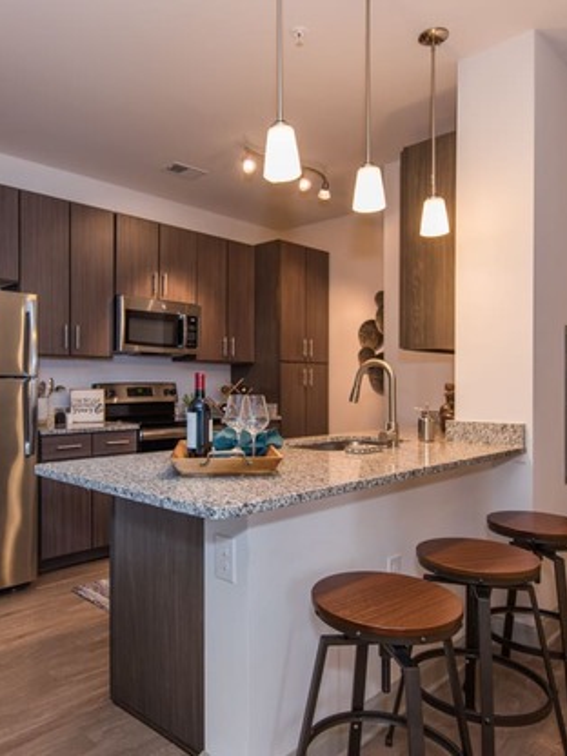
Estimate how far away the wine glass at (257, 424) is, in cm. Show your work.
Opposite edges: (255, 393), (257, 453)
Physical size: about 19.0 cm
Size in pixels = sqrt((257 - 255)^2 + (453 - 393)^2) = 60 px
Focal length: about 590 px
Depth = focal length * physical size / size in pixels = 590 * 19.0 / 60 = 186.8 cm
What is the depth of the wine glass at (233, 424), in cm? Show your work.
Opposite edges: (238, 393), (236, 450)
Physical size: about 18.4 cm
Size in pixels = sqrt((238 - 236)^2 + (450 - 393)^2) = 57 px
Depth = focal length * physical size / size in pixels = 590 * 18.4 / 57 = 190.5 cm
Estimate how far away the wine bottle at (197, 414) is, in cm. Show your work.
Opposite edges: (199, 372), (198, 457)
Physical size: about 27.1 cm
Size in pixels = sqrt((199 - 198)^2 + (457 - 372)^2) = 85 px
Depth = focal length * physical size / size in pixels = 590 * 27.1 / 85 = 188.1 cm
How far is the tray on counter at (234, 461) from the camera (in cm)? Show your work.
Opposite edges: (170, 458), (280, 464)
Physical size: about 33.0 cm
Size in pixels = sqrt((280 - 170)^2 + (464 - 458)^2) = 110 px
Depth = focal length * physical size / size in pixels = 590 * 33.0 / 110 = 177.0 cm
